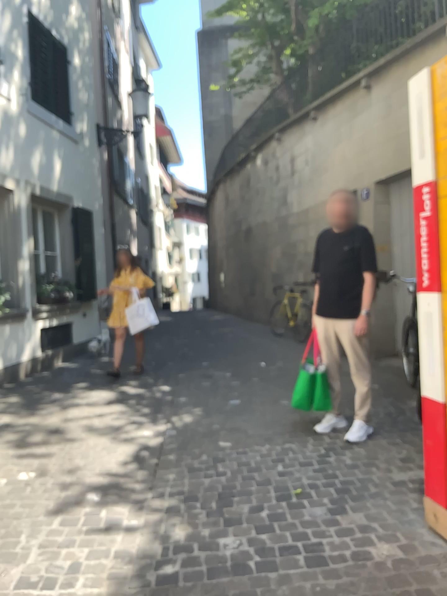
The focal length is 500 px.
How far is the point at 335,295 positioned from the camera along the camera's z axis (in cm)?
375

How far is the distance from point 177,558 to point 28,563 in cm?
68

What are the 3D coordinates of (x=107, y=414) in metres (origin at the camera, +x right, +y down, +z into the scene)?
(-1.12, 1.13, 4.83)

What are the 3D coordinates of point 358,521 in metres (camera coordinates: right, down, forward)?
(0.68, 1.14, 2.55)

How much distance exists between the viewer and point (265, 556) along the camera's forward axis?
7.56 ft

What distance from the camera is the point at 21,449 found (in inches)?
152

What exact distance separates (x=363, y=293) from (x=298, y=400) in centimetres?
102

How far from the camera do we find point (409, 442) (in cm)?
361

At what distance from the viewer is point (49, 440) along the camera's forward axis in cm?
408

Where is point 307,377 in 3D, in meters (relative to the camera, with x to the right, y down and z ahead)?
(0.68, 0.66, 4.14)

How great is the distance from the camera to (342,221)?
149 inches

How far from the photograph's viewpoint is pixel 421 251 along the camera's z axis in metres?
2.32

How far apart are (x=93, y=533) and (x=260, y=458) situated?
1279mm

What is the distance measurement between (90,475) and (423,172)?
2.73 m

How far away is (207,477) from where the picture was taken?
322 centimetres

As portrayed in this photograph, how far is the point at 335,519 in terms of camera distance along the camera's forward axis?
8.50 ft

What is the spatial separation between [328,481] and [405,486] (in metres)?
0.43
